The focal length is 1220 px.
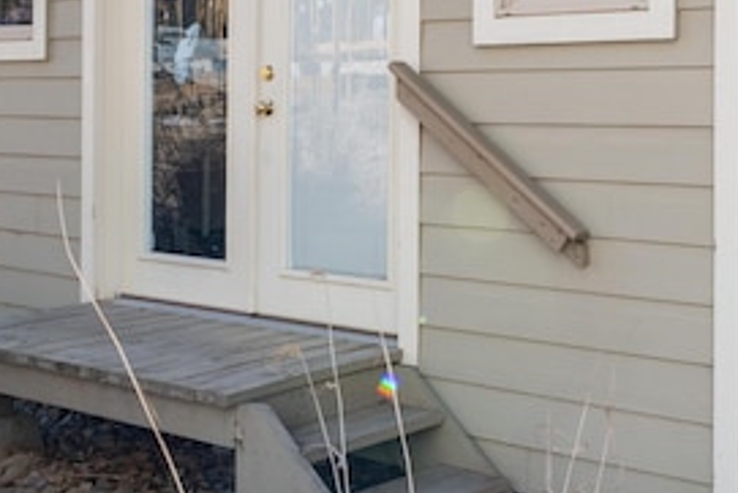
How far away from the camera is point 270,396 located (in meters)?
3.60

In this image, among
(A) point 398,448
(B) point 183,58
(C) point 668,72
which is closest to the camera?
(C) point 668,72

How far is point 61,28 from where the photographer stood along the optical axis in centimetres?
523

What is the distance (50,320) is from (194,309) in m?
0.52

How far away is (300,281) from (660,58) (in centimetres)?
169

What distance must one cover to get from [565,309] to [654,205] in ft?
1.41

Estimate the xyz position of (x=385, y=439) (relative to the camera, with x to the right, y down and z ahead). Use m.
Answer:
(0.05, 0.56, 3.69)

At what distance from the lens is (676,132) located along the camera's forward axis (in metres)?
3.25

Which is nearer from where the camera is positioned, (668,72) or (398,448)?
(668,72)

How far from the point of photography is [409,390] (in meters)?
3.87

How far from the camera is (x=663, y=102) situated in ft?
10.7

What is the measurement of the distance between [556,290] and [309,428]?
32.2 inches

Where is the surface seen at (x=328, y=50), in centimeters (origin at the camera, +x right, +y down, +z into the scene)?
(-14, -69, 434)

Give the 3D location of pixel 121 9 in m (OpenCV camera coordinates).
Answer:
(-1.00, -0.97, 5.09)

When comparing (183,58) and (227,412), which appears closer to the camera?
(227,412)

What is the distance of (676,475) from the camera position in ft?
10.9

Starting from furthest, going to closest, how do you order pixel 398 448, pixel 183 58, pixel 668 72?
pixel 183 58 → pixel 398 448 → pixel 668 72

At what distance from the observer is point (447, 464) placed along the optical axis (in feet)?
12.6

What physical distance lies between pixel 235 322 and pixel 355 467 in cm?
87

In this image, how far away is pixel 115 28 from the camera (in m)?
5.09

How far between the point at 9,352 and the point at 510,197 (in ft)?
5.85

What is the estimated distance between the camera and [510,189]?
353cm

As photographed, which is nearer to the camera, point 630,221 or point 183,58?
point 630,221
